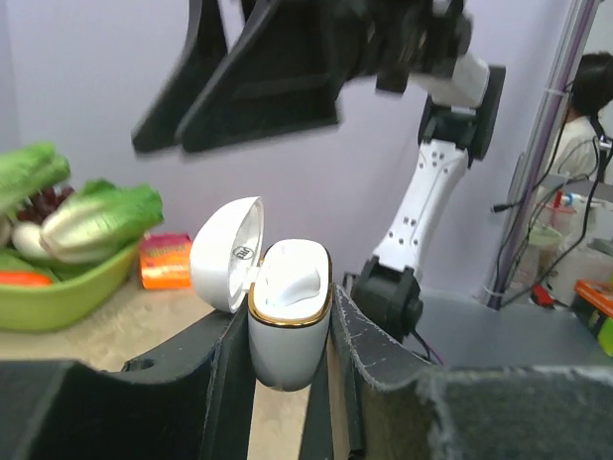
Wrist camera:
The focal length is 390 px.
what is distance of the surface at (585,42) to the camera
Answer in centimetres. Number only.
61.4

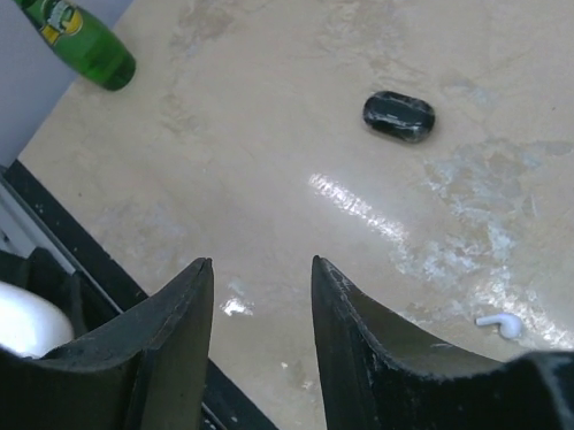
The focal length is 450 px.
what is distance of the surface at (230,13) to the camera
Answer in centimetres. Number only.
55.4

